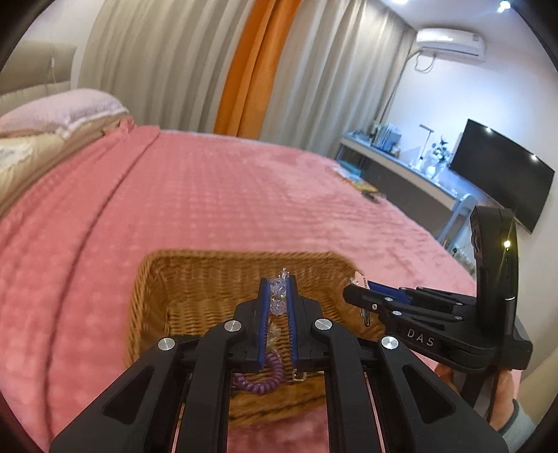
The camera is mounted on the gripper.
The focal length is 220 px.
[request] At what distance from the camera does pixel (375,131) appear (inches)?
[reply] roughly 78.6 inches
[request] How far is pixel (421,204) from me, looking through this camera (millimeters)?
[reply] roughly 1524 millimeters
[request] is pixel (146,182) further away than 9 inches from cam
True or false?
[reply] true
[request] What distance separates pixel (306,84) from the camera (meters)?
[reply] roughly 1.629 meters
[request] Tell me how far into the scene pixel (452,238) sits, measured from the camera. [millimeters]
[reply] roughly 1382 millimeters
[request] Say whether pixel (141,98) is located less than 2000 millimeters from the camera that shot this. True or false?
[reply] true
